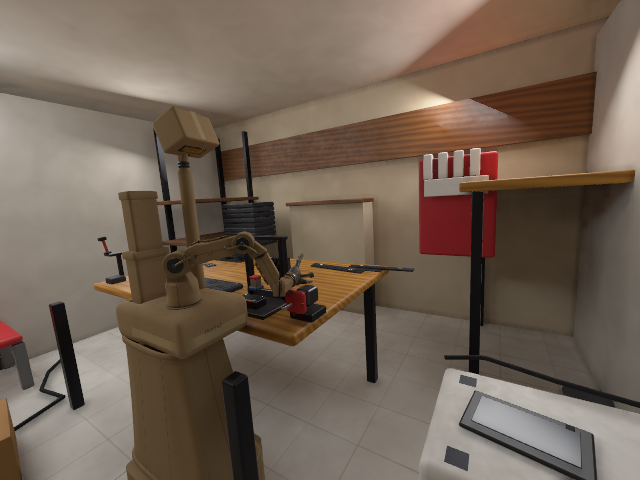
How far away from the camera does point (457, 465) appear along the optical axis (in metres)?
0.652

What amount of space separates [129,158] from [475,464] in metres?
3.662

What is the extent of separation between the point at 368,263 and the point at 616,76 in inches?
82.72

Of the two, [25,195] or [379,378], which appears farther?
[25,195]

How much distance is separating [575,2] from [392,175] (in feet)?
5.207

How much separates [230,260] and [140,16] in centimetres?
163.9

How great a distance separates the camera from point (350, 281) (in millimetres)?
1583

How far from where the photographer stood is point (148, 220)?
1054 mm

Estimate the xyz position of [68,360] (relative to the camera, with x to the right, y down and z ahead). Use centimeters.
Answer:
(-154.0, 73.8, 171.2)

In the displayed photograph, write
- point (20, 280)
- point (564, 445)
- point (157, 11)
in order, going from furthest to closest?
point (20, 280) → point (157, 11) → point (564, 445)

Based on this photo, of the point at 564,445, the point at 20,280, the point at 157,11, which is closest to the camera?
the point at 564,445

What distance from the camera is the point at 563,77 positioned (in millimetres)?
2030

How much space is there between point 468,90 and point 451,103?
16.8 cm

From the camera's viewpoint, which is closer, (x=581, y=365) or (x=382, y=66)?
(x=581, y=365)

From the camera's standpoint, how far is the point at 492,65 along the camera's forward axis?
2.235 m

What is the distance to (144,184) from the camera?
3.152m

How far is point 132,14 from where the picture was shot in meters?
1.572

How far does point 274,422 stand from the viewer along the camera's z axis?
5.100 ft

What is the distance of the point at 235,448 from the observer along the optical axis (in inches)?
33.84

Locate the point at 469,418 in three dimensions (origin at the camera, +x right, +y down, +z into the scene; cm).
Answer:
(41.1, 49.1, 76.9)

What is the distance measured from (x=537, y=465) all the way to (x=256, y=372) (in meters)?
1.738

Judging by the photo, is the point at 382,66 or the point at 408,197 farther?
the point at 408,197

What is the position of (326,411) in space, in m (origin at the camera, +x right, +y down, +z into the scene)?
(0.037, 0.989, 1.611)
